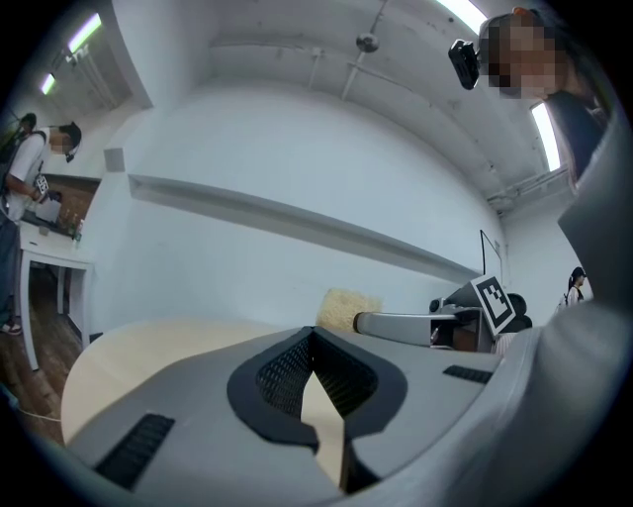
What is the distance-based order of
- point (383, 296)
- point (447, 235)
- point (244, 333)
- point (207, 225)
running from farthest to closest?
point (447, 235) > point (383, 296) > point (207, 225) > point (244, 333)

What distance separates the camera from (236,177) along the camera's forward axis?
2.746 feet

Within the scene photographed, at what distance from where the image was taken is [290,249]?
38.58 inches

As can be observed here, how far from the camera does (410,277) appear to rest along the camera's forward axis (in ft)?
3.846

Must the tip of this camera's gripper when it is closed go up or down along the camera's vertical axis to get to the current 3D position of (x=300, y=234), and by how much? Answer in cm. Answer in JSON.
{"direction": "up", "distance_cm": 16.9}

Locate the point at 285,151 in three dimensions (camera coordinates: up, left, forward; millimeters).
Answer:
(722, 218, 948)

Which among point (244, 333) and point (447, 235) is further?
point (447, 235)

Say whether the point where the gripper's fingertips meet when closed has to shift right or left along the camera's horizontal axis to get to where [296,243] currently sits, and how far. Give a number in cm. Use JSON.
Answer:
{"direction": "left", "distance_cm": 13.9}

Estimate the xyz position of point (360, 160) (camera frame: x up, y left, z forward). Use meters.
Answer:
(0.738, -0.367, 1.088)

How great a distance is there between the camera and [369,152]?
1.135 metres

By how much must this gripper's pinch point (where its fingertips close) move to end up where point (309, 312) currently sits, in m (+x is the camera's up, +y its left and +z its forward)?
(-0.348, 0.051, 0.822)

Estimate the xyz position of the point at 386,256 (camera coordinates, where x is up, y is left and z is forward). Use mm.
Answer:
(-48, -573, 1144)

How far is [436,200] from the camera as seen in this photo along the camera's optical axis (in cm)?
126.4

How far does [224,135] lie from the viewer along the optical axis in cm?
87.2

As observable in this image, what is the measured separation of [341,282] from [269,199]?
72.4 cm

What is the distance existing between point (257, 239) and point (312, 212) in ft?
1.294

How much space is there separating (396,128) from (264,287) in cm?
218.1

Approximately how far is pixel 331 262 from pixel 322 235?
206 mm

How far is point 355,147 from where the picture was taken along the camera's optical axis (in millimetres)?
1111

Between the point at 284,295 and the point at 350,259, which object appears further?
the point at 350,259

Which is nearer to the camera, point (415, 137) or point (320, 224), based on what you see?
point (320, 224)

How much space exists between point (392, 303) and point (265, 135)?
1.650 meters

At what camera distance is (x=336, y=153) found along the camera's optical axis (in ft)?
3.428

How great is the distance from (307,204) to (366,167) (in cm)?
63.1

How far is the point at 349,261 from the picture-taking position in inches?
41.77

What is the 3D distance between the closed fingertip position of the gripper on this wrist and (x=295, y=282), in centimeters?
86.3

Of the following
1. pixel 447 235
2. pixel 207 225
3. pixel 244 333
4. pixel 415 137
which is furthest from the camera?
pixel 415 137
